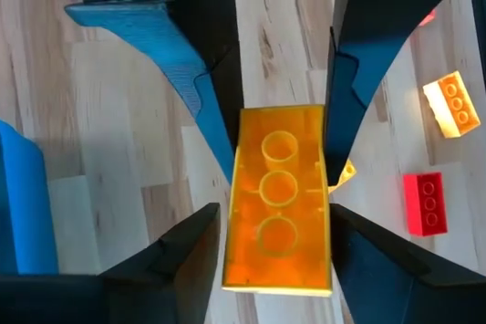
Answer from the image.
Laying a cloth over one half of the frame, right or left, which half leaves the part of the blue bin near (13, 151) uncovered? right
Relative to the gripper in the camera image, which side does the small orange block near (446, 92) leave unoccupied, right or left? left
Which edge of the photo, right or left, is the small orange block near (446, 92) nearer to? right
